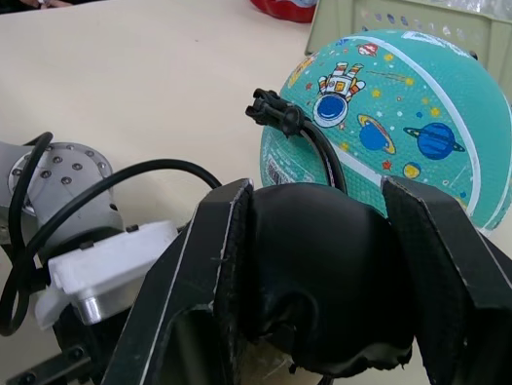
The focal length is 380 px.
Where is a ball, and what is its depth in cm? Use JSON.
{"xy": [408, 121], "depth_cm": 20.3}
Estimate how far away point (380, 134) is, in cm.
20.5
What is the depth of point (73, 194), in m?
0.220
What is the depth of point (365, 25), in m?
0.536
